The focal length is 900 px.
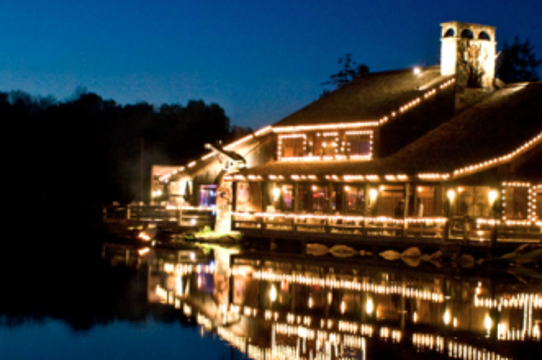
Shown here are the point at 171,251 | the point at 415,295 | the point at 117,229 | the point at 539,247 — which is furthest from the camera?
the point at 117,229

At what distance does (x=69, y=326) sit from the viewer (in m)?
20.6

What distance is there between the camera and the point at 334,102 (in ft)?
169

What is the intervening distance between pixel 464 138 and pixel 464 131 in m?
1.08

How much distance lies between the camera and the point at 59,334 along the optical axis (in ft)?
63.8

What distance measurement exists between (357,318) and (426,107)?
26876 mm

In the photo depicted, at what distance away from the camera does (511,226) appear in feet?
129

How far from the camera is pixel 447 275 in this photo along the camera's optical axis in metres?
31.8

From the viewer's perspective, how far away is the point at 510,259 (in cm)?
3570

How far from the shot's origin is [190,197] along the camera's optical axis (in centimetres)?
5881

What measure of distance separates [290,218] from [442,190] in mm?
9009

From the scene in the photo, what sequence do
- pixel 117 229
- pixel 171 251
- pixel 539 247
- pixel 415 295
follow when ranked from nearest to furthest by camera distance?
1. pixel 415 295
2. pixel 539 247
3. pixel 171 251
4. pixel 117 229

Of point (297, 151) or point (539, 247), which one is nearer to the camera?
point (539, 247)

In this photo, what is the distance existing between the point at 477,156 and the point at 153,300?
62.4 ft

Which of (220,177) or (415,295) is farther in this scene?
(220,177)

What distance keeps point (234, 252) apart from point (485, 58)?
705 inches

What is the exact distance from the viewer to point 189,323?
21129 millimetres

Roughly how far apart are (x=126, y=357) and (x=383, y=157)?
95.8 ft

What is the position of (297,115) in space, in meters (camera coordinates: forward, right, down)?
(51.41, 1.50, -3.68)

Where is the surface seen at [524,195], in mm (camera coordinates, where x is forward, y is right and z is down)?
(40656, 11627, 707)

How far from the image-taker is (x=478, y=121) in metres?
44.2

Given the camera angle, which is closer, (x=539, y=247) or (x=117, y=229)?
(x=539, y=247)

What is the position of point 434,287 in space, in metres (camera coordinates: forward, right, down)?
(27.97, 5.14, 3.37)
